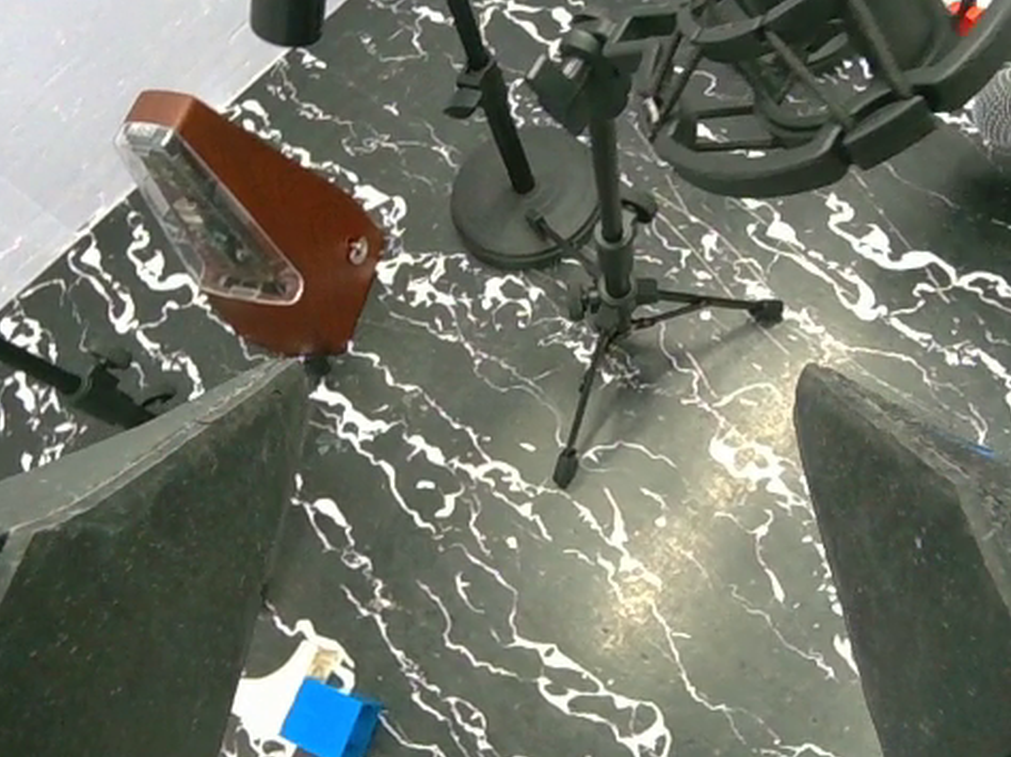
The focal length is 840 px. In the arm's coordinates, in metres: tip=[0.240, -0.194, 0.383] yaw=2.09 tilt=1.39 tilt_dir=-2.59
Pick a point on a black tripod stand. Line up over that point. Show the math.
Black tripod stand: at (583, 88)
Where the gripper would land: (663, 634)
Error right in the picture ≈ 0.000 m
Error up in the picture ≈ 0.121 m
Picture right, in the arm's axes = (cos(yaw), sin(yaw)) = (cos(2.09), sin(2.09)) = (-0.496, 0.868)
Picture up, in the arm's axes = (-sin(yaw), cos(yaw)) = (-0.868, -0.496)
Move = error right × picture right + error up × picture up = 0.000 × (-0.496, 0.868) + 0.121 × (-0.868, -0.496) = (-0.105, -0.060) m
Target = tip + move = (0.240, -0.194) + (-0.105, -0.060) = (0.135, -0.254) m
Distance to move = √((-0.105)² + (-0.060)²) = 0.121 m
Lined up before moving (within 0.02 m)? 0.121 ≥ 0.02, so no
